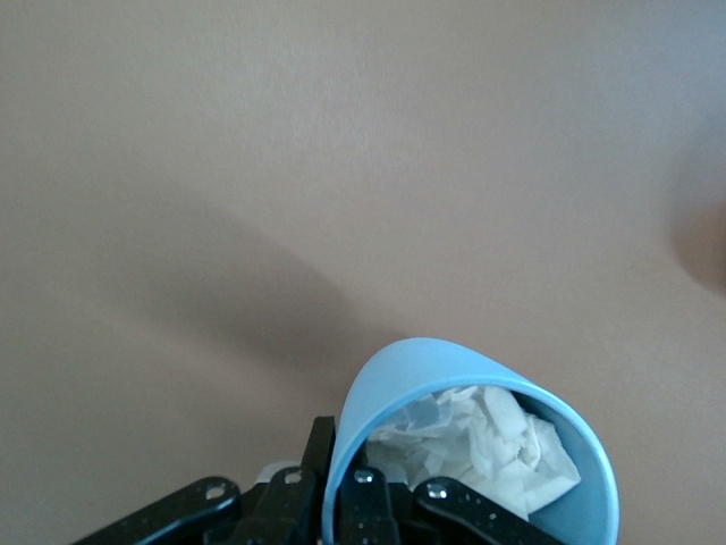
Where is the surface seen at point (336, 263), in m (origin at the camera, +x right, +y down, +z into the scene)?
(-0.018, -0.008, 0.266)

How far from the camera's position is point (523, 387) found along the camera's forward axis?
12.3cm

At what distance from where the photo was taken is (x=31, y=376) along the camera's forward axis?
0.846 feet

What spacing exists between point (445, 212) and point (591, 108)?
110mm

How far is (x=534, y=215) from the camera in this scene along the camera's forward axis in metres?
0.27

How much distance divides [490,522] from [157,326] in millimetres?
225

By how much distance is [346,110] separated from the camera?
0.25m

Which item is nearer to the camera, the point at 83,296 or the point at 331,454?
the point at 331,454

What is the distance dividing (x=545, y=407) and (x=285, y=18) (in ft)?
0.77

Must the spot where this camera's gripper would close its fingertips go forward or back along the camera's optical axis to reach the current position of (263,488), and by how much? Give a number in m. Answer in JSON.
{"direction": "back", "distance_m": 0.042}

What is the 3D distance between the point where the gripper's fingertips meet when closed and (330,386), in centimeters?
11.3

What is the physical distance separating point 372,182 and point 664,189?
0.19 metres

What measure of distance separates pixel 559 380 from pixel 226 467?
223 mm

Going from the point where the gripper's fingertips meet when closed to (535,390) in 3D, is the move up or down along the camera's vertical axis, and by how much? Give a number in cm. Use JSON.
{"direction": "up", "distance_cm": 3.0}

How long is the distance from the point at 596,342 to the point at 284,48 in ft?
0.87

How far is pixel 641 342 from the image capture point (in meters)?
0.29

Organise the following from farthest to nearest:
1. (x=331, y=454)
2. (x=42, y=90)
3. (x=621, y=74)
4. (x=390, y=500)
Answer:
(x=621, y=74), (x=42, y=90), (x=331, y=454), (x=390, y=500)

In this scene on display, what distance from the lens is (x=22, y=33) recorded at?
232 mm

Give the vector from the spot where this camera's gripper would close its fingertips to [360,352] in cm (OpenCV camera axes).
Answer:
(0.6, -1.5, 11.1)

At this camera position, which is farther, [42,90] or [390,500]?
[42,90]

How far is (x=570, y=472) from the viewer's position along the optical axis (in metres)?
0.14

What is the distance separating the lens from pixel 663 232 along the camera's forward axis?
28.1cm

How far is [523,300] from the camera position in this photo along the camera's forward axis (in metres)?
0.28

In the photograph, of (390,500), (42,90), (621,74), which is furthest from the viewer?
(621,74)

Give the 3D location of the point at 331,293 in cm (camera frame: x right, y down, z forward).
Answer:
(-2.1, 1.0, 26.8)

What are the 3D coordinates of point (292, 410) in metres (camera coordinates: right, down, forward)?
(-0.047, 0.084, 0.276)

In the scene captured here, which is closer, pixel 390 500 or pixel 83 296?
pixel 390 500
